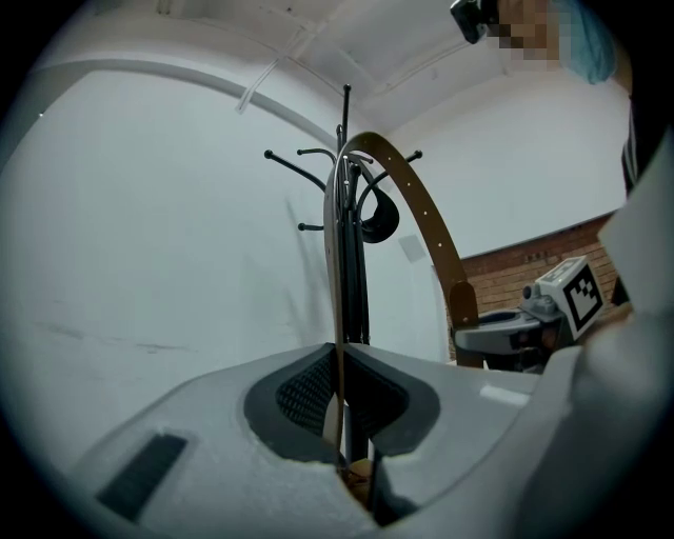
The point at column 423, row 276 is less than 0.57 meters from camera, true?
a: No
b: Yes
a
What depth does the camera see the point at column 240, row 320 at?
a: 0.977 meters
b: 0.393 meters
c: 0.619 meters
b
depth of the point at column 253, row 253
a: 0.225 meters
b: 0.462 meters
b
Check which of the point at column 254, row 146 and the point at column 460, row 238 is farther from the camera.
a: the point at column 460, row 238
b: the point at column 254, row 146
a
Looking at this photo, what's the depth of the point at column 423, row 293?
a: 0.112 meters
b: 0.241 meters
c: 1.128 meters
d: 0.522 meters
c
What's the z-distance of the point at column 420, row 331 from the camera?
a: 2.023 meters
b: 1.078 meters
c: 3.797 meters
b
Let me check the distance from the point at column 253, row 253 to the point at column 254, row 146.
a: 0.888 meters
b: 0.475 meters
b
